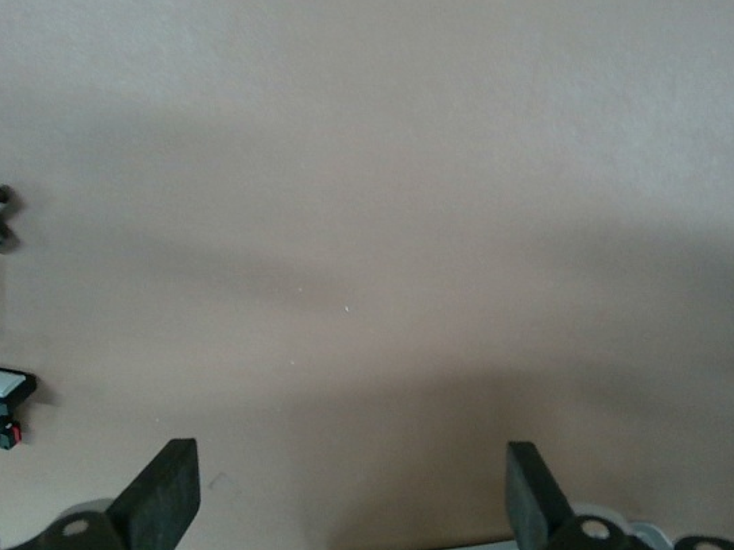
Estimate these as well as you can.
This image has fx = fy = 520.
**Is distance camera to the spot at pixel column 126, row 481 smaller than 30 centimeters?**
no

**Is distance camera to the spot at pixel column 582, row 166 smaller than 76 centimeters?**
yes

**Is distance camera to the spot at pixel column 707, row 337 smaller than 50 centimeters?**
yes

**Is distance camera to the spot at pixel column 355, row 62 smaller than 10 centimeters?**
no

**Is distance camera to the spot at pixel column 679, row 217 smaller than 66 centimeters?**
yes

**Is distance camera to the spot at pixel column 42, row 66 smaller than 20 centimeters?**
no

